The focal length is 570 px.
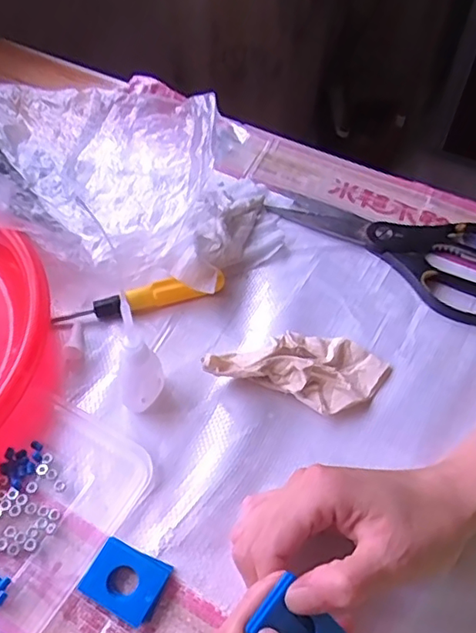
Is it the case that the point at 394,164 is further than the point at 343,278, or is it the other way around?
the point at 394,164

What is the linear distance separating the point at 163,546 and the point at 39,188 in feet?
1.018

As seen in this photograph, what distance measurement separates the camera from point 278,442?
37.3cm

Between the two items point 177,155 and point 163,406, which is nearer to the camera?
point 163,406

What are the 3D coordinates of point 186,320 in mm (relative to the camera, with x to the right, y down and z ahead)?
(-39, 3, 434)

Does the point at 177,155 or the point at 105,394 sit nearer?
the point at 105,394

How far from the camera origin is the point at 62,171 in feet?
1.600

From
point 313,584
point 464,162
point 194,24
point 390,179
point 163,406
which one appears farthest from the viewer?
point 464,162

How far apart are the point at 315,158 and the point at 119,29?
782mm

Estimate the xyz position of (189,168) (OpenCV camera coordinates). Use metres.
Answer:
(-0.038, -0.114, 0.448)

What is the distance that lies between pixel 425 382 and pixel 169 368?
0.181 m

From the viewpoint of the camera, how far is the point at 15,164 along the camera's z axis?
19.35 inches

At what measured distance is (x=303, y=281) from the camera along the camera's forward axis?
1.511ft

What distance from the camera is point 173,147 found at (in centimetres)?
45.5

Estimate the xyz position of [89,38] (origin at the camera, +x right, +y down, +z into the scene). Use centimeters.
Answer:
(-29.9, -55.7, 116.8)

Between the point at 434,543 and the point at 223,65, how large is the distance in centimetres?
116.9

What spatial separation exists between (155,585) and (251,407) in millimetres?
130

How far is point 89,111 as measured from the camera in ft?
1.625

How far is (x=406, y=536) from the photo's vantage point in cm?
27.0

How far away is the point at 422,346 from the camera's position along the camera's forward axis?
1.387 feet

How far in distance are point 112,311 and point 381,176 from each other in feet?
0.943

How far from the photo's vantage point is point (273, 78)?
4.475 ft

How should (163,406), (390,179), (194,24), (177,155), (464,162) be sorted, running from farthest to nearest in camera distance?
(464,162)
(194,24)
(390,179)
(177,155)
(163,406)
